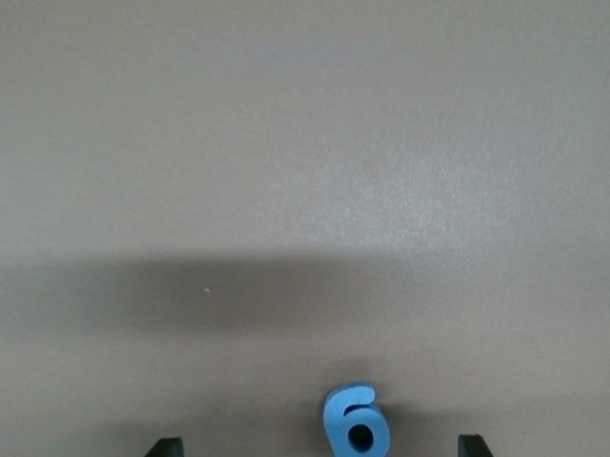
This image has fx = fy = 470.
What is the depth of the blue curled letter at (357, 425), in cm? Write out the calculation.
Real size ~ 2.3 cm
Edge pixels: (327, 436), (383, 416)
Apparent size = sqrt((383 - 327)**2 + (436 - 416)**2) = 59 px
Depth = focal length * real size / apparent size = 470 * 2.3 / 59 = 18.3 cm
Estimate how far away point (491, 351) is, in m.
0.195
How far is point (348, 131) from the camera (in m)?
0.186
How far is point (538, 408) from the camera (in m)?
0.197
